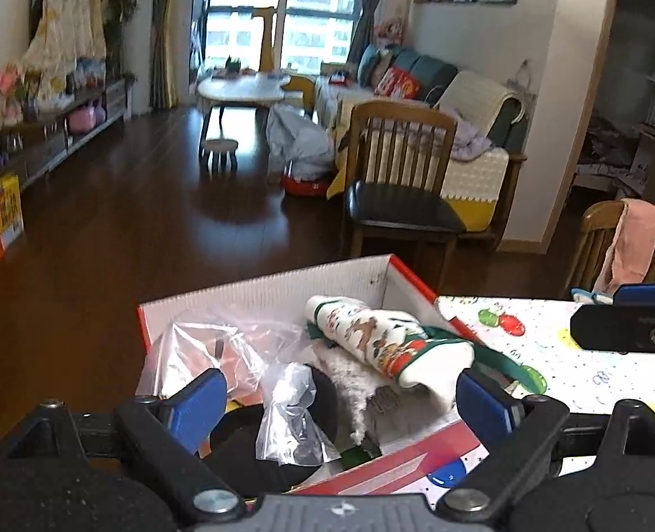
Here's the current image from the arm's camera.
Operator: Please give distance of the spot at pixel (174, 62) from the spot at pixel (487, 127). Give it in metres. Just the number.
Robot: 3.55
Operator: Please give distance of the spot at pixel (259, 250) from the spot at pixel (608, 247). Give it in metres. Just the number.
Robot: 1.49
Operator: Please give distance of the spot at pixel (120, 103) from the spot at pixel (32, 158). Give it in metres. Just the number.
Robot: 1.60
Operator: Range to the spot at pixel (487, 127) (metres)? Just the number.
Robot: 1.85
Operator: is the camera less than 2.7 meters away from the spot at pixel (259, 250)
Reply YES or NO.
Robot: YES
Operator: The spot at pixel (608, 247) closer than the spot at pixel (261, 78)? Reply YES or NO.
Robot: YES
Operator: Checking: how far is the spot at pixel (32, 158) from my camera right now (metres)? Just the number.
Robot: 2.12
